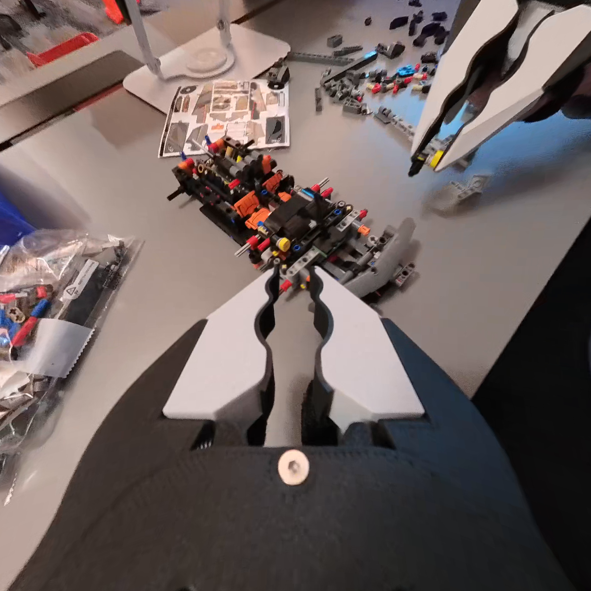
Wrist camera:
Query: Tell me the distance from the camera to point [4, 439]. Give it in cm. Number only.
Result: 16.8
Query: I'd like the distance from the camera to point [490, 87]. Give it in cm. Number only.
Result: 20.1
Query: Not the pixel distance, the real one: how far is point [4, 439] from point [482, 259]? Give it in cm. Number only.
Result: 38.8
Query: What is the depth value of point [482, 259]? Give it in cm. Number only.
Result: 21.9
Query: Which is the far one, point [441, 190] or point [450, 442]?
Result: point [441, 190]
Query: How far does point [71, 19] lie from the point of view of this shot? Give it in cm. Number only.
Result: 234.8
